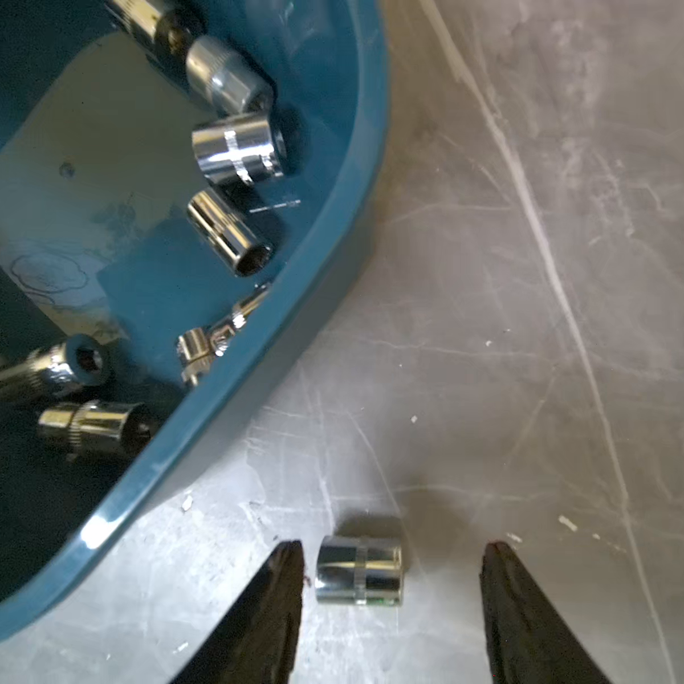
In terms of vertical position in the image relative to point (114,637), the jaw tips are further up.
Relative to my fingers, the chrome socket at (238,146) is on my left.
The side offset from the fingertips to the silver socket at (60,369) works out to 10.4 cm left.
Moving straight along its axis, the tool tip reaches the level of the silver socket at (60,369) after 4.4 cm.
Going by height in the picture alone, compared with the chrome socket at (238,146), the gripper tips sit lower.
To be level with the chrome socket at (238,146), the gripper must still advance 7.4 cm.
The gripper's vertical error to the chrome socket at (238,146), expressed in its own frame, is 8.6 cm up.
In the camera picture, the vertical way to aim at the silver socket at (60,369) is up.
